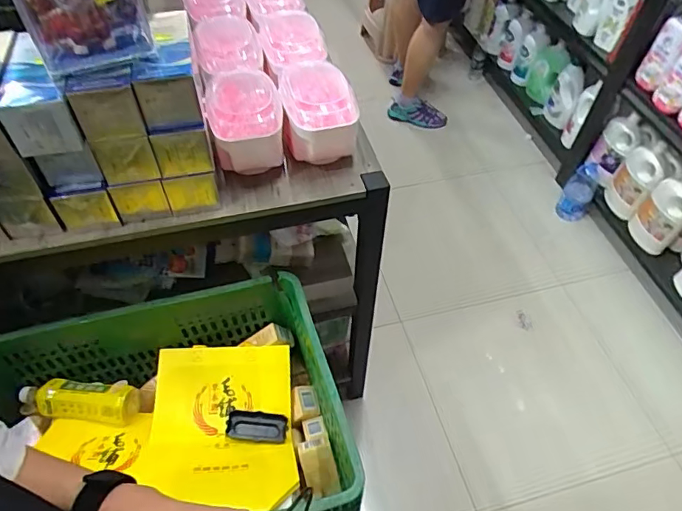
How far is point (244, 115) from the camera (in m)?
0.771
